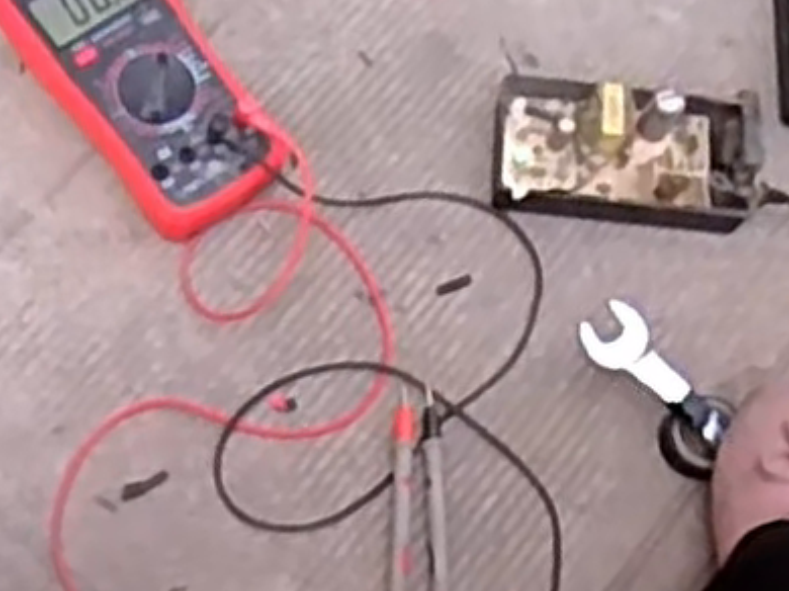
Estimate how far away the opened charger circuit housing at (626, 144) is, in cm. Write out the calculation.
Edges: (493, 137), (762, 163)
Real size: about 16.0 cm
Apparent size = sqrt((762 - 493)^2 + (163 - 137)^2) = 270 px
Focal length: about 1360 px
Distance = focal length * real size / apparent size = 1360 * 16.0 / 270 = 80.6 cm
